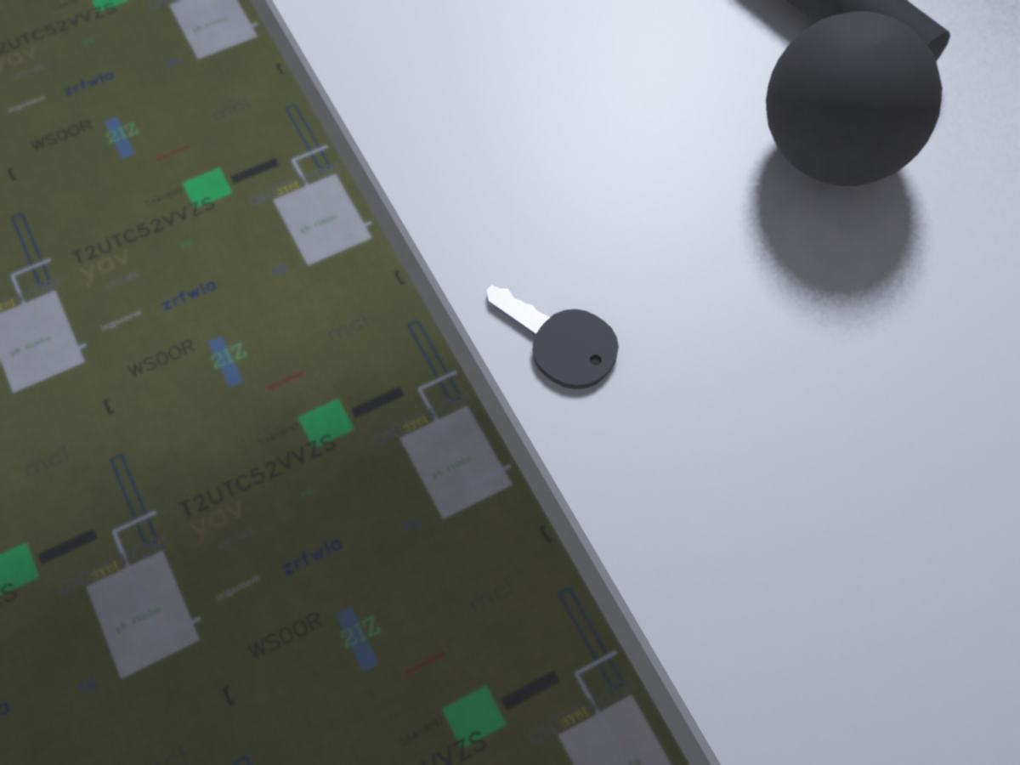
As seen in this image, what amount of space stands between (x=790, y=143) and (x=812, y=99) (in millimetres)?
18

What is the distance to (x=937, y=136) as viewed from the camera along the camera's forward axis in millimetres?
416

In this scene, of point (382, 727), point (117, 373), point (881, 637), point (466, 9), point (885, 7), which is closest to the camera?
point (881, 637)

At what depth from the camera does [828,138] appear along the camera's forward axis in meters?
0.37

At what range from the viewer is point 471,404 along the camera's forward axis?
1.32 meters

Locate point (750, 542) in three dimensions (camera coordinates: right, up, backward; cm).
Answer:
(7.2, -4.8, -34.7)

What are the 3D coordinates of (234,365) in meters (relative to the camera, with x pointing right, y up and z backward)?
(-0.321, 0.020, -1.338)

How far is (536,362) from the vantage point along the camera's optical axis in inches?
14.63

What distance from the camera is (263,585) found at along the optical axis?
1222 mm

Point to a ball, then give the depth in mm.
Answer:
[853, 99], 360 mm

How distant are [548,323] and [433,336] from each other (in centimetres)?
98.5

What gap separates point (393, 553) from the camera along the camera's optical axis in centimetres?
123.8

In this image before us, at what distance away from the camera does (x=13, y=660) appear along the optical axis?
118.6 cm

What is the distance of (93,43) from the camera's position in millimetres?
1554

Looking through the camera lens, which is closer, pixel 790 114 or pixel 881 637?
pixel 881 637

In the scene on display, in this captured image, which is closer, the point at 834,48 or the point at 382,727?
the point at 834,48

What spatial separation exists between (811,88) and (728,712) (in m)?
0.19
